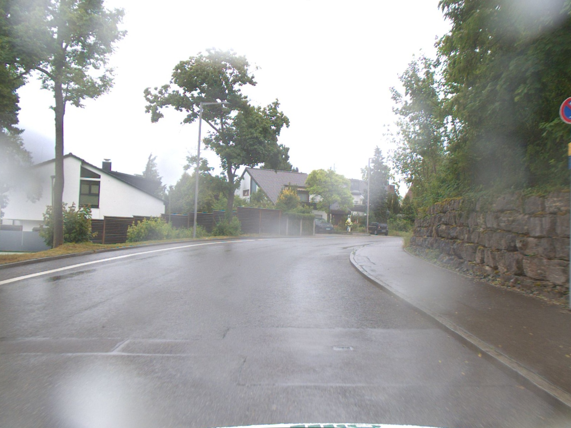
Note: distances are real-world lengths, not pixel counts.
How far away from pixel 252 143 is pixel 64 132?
1871 centimetres

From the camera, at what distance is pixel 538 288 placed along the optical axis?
1064 cm

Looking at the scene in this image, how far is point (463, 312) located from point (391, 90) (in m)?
19.9

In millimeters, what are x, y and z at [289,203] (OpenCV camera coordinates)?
(422, -969, 57728)

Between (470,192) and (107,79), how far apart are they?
14265 mm

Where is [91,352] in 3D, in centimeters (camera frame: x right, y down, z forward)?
(-213, 146, 644)

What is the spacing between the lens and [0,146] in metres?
26.9

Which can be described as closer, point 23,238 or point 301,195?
point 23,238

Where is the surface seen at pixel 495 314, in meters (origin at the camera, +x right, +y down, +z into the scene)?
(3.09, 1.41, 8.38)

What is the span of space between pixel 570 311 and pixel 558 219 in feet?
7.82

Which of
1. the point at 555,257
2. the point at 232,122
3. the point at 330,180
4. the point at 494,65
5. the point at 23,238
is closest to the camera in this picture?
the point at 555,257

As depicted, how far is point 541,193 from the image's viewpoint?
1142cm

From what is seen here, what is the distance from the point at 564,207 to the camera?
10.6 meters

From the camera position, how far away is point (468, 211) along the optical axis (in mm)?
16268

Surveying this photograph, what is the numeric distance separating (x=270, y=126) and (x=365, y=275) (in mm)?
26783

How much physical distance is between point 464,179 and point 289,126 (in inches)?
962

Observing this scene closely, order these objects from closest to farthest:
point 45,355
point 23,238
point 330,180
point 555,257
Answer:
point 45,355 < point 555,257 < point 23,238 < point 330,180

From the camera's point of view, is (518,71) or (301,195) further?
(301,195)

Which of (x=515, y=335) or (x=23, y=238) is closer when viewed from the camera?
(x=515, y=335)

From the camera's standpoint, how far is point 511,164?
15.0 m

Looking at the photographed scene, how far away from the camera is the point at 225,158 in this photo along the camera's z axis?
41366 millimetres

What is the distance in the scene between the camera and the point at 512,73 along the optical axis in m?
11.2

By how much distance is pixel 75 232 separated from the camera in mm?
22962
